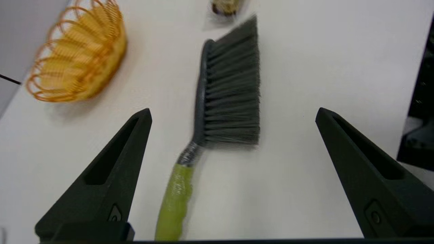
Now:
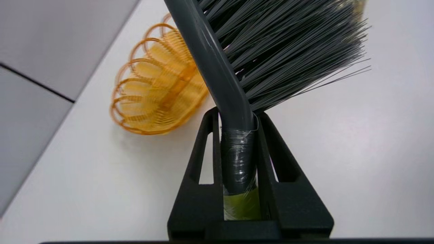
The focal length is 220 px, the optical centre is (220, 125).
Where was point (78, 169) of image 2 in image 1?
[19, 139]
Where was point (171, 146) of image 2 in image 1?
[88, 115]
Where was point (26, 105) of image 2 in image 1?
out of view
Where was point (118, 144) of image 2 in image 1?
[49, 116]
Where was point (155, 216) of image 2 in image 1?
[70, 173]
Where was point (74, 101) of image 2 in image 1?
[19, 83]
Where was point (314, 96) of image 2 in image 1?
hidden
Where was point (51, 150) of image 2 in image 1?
[1, 125]
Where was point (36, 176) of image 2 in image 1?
out of view
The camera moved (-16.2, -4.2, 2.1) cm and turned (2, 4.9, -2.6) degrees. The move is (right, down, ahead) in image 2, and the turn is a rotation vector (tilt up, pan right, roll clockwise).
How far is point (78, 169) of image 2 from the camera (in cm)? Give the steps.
In image 1: (19, 139)
Lens distortion: small
With the camera's turn undone = (19, 139) rotated by (-2, -4.9, 2.6) degrees = (-20, 138)
Parallax in x = -20 - 78 = -98 px
Pixels from centre = -20 - 220 = -240 px
Depth = (focal length * move right - pixels from centre * move ahead) / parallax = (220 * (-16.2) - (-240) * 2.1) / (-98) = (-3564 - (-504)) / (-98) = -3060 / (-98) = 31.2 cm
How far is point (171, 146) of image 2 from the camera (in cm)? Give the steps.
In image 1: (88, 115)
Lens distortion: small
With the camera's turn undone = (88, 115) rotated by (-2, -4.9, 2.6) degrees = (62, 116)
Parallax in x = 62 - 171 = -109 px
Pixels from centre = 62 - 220 = -158 px
Depth = (focal length * move right - pixels from centre * move ahead) / parallax = (220 * (-16.2) - (-158) * 2.1) / (-109) = (-3564 - (-331.8)) / (-109) = -3232.2 / (-109) = 29.7 cm
